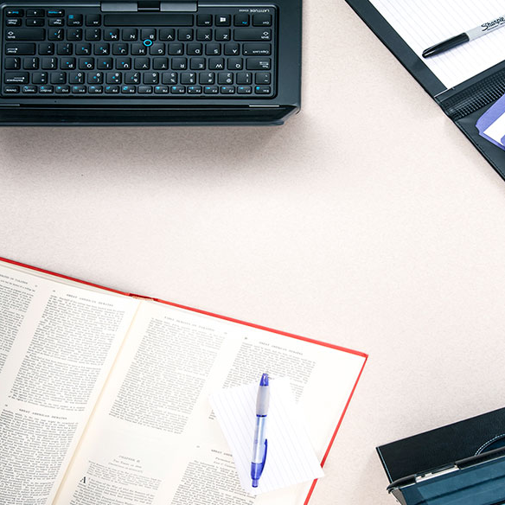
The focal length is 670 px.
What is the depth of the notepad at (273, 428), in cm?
84.8
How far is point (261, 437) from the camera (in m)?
0.836
